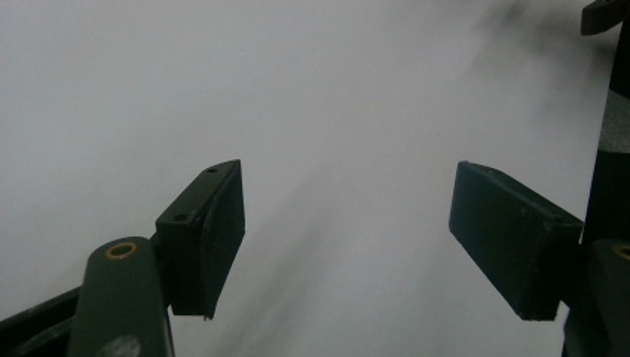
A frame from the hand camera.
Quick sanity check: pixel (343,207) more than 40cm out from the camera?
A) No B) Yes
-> A
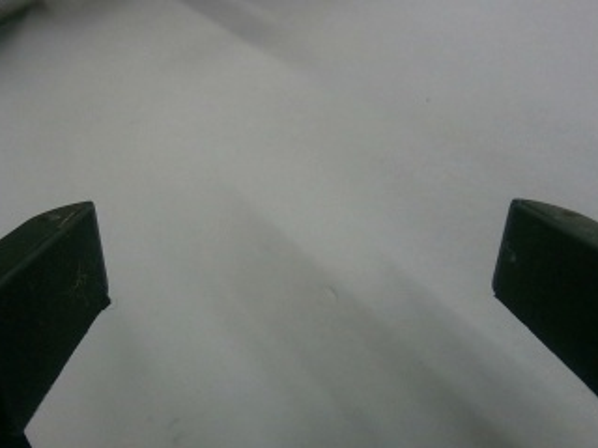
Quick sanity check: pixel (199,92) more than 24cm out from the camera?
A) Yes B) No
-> B
